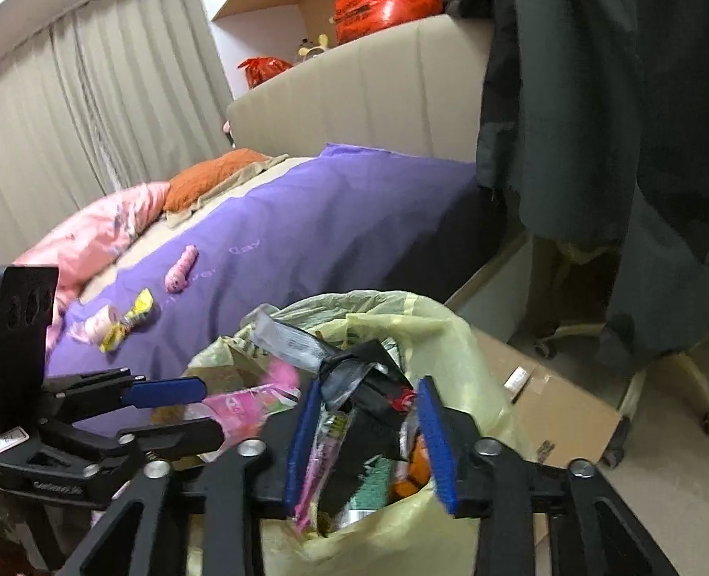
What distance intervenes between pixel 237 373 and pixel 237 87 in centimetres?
174.2

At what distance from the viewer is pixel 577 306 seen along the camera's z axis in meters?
0.833

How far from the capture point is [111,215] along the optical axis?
0.840 metres

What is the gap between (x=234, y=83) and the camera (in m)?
1.410

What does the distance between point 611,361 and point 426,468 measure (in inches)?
12.39

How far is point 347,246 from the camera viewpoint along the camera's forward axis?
1.320 ft

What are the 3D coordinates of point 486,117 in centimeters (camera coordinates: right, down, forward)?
(21.1, -28.1, 44.2)

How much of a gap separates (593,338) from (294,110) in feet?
3.857

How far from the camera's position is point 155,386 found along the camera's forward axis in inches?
6.88

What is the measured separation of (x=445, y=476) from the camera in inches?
2.76

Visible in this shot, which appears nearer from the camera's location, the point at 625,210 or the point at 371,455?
the point at 371,455

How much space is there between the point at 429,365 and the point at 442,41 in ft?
2.100

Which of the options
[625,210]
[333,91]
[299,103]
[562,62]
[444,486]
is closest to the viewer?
[444,486]

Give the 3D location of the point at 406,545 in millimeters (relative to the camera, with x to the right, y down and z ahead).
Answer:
(19, 97, 93)

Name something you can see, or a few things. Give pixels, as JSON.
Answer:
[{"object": "black-and-silver wrapper", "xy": [346, 367]}]

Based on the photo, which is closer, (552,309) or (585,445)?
(585,445)

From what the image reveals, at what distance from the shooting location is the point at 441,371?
0.558ft

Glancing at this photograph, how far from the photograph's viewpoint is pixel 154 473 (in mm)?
60
